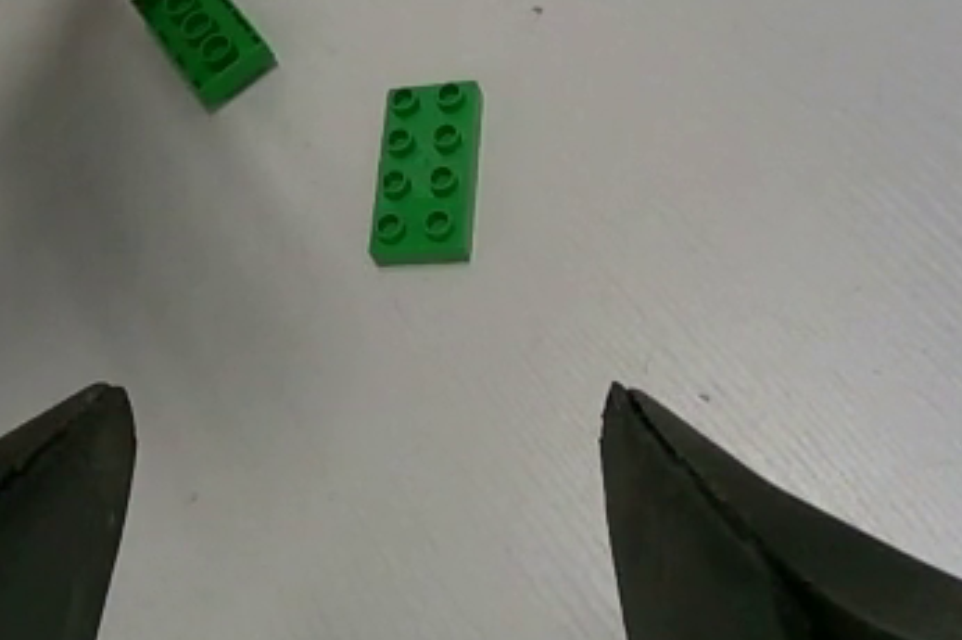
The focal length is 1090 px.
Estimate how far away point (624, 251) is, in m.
0.33
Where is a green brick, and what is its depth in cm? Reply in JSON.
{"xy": [426, 179], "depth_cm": 35.1}
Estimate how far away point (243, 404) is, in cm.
34.9
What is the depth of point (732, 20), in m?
0.36
